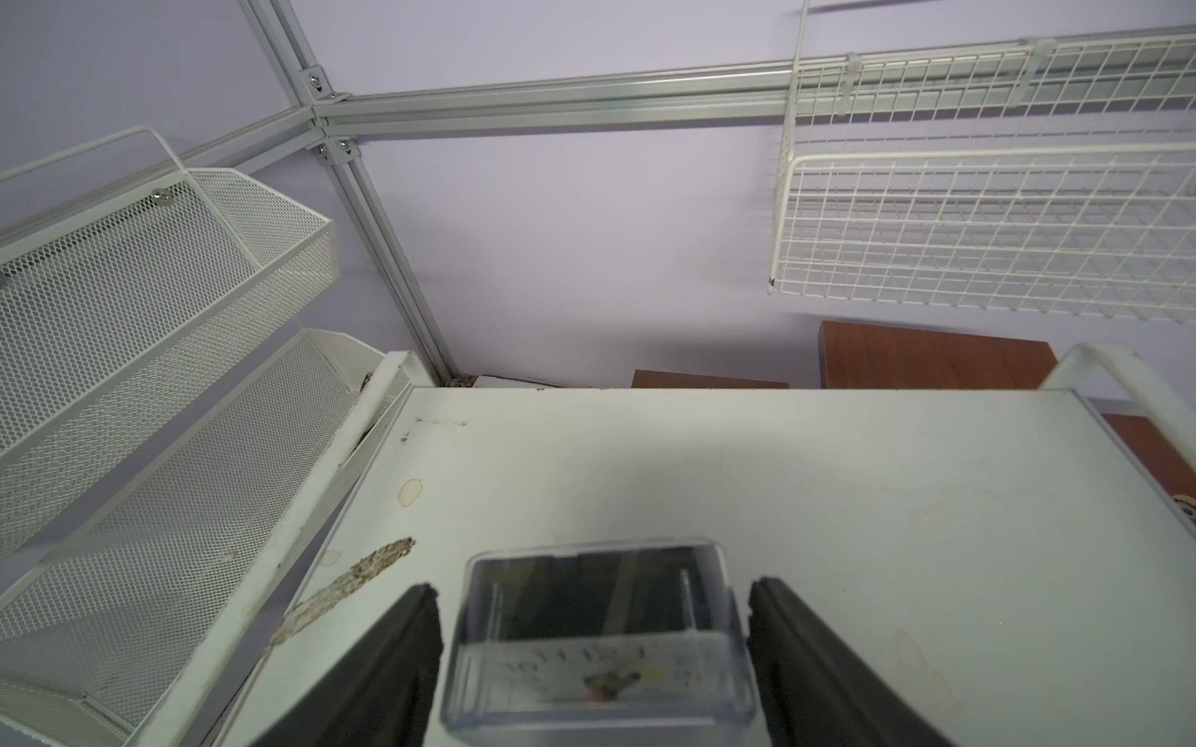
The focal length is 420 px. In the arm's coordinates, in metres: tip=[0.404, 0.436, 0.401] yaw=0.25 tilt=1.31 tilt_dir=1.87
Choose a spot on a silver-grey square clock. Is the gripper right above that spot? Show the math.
Silver-grey square clock: pixel (597, 620)
Spot straight below the gripper: (594, 603)
Offset right in the picture ~ 0.002 m
Offset up in the picture ~ -0.007 m
Picture right, in the arm's axes = (cos(yaw), sin(yaw)) = (cos(0.25), sin(0.25)) = (0.969, 0.247)
Picture up, in the arm's axes = (-sin(yaw), cos(yaw)) = (-0.247, 0.969)
Move = offset right * picture right + offset up * picture up = 0.002 * (0.969, 0.247) + (-0.007) * (-0.247, 0.969) = (0.004, -0.006) m
Target = tip + move = (0.404, 0.436) + (0.004, -0.006) = (0.408, 0.430) m
Distance to move = sqrt(0.004**2 + (-0.006)**2) = 0.007 m
Lined up (within 0.02 m)? 0.007 < 0.02, so yes
